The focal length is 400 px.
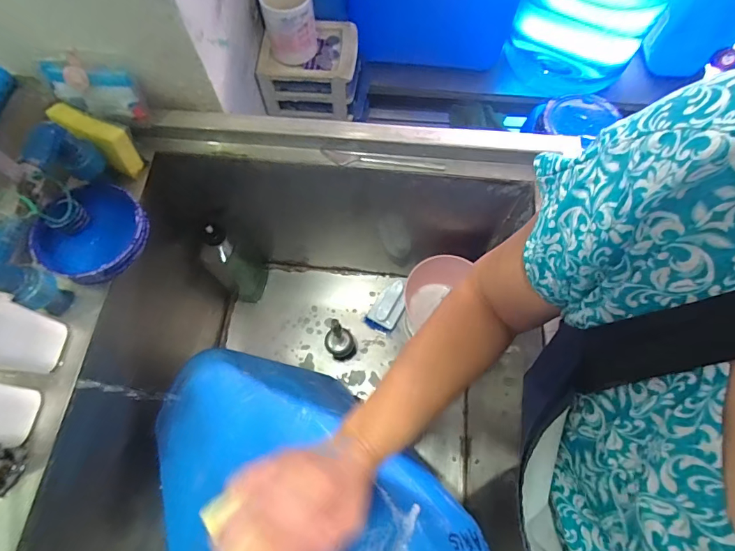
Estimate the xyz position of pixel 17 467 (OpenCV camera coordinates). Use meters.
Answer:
(-0.351, 0.193, 0.402)

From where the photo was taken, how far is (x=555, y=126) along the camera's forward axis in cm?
56.9

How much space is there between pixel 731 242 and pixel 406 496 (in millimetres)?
399

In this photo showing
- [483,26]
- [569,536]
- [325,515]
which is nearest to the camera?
[569,536]

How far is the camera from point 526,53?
0.900 metres

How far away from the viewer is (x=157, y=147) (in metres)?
0.543

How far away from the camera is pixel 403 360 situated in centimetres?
39.7

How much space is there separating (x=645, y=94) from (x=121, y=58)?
105.8cm

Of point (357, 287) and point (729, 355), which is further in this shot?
point (357, 287)

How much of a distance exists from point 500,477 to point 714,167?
0.710 meters

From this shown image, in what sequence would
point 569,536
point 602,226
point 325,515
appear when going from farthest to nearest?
point 325,515, point 569,536, point 602,226

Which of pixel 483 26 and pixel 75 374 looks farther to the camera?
pixel 483 26

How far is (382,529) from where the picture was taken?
0.392 metres

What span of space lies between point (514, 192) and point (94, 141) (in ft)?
1.748

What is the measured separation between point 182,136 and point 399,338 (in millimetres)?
539

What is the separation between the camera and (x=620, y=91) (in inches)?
36.19

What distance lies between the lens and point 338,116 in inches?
29.98

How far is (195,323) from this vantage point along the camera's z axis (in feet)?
2.610

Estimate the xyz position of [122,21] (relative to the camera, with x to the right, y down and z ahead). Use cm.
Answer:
(-26.9, -27.8, 44.0)

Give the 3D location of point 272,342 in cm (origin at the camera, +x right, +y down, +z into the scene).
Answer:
(-19.8, 13.9, 83.6)

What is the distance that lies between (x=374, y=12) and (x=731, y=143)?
1.063 meters

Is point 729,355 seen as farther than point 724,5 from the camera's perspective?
No

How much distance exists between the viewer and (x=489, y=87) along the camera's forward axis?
873 millimetres
